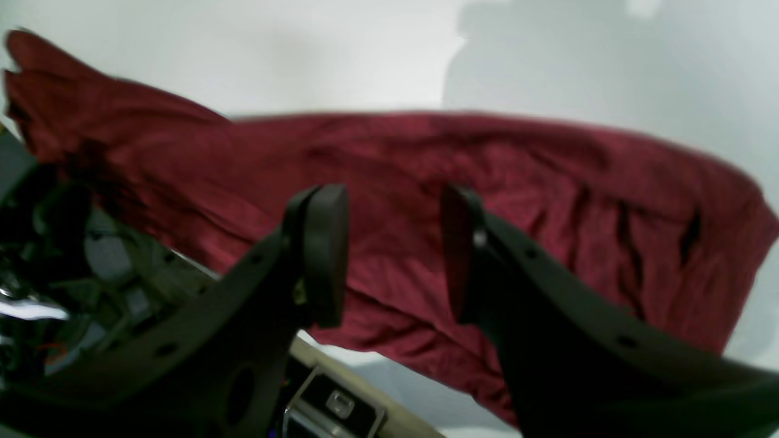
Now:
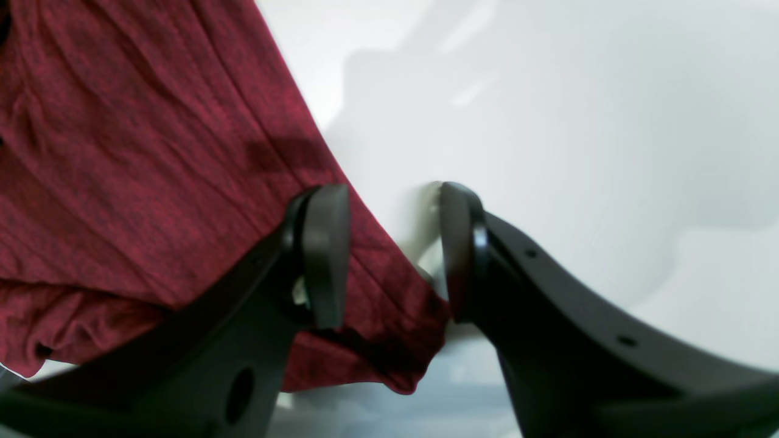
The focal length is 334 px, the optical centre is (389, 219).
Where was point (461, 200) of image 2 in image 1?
on the gripper
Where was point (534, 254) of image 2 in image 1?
on the gripper
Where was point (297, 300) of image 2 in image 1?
on the gripper
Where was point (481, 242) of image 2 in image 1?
on the gripper
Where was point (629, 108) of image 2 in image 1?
out of view
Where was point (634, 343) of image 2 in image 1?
on the gripper
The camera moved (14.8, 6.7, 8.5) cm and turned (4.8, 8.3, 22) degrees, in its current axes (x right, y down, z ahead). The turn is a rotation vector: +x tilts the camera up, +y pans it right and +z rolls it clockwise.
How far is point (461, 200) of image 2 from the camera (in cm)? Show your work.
Same point in image 1: it moves with the camera, so can't triangulate
Depth by eye ≈ 9.0 cm
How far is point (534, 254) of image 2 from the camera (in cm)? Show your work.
Same point in image 1: it moves with the camera, so can't triangulate
Depth by eye ≈ 7.9 cm
